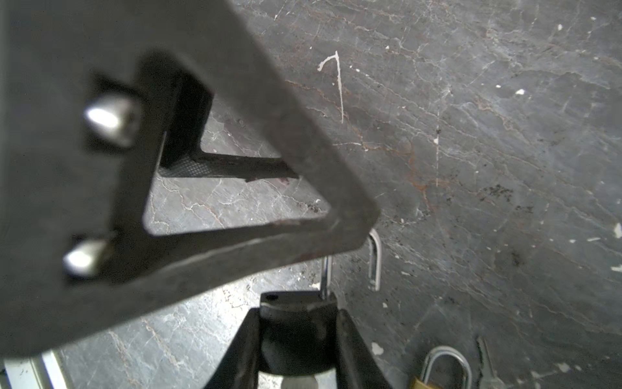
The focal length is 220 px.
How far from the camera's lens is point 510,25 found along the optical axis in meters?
0.190

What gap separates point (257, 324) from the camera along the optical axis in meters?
0.083

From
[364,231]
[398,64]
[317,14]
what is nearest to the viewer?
[364,231]

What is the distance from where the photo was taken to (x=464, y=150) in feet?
0.565

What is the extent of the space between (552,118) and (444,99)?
0.078m

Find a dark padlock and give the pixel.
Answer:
[296,350]

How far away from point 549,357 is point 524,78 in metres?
0.192

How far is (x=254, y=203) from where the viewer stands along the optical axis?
0.182m

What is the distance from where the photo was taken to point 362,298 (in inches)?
6.19

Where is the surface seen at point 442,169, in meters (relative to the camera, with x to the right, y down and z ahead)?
(0.114, -0.019, 0.171)

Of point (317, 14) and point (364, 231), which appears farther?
point (317, 14)

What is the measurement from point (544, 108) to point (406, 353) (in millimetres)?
206

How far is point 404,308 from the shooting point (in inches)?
6.03

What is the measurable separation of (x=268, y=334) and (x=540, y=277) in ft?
0.623

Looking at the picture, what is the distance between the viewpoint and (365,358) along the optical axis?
0.224 ft

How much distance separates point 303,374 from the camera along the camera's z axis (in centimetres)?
8.4

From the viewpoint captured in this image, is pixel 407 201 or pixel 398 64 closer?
pixel 407 201

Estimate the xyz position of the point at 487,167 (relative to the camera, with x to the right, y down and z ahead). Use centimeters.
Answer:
(14.7, -2.0, 16.7)
